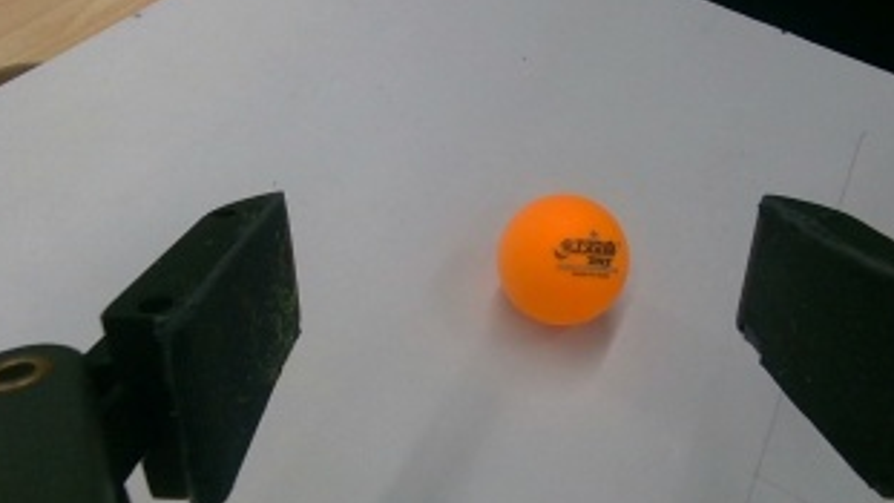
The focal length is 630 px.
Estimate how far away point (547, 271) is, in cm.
17.6
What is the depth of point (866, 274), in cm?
8.2
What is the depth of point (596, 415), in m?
0.188
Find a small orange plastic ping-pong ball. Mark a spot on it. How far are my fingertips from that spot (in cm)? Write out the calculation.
Where the fingertips would meet: pixel (506, 260), depth ≈ 10.8 cm
Small orange plastic ping-pong ball: pixel (561, 251), depth ≈ 17.4 cm
Forward = object depth - fingertip depth = 17.4 - 10.8 = 6.6 cm
Right of the fingertips ≈ 1.8 cm
Down from the fingertips ≈ -0.5 cm
Distance = sqrt(forward^2 + right^2 + down^2) = sqrt(6.6^2 + 1.8^2 + (-0.5)^2) = 6.9 cm
